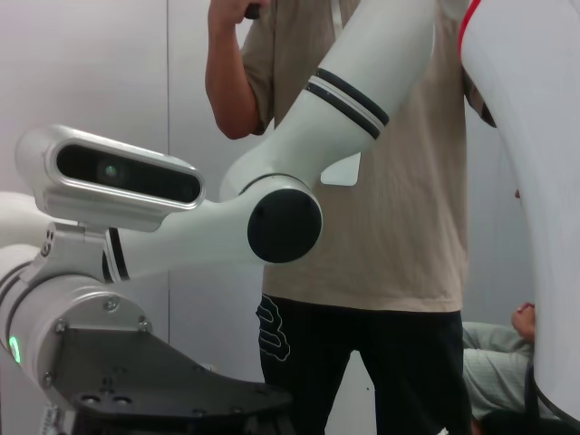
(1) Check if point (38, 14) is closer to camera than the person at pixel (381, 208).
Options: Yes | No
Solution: No
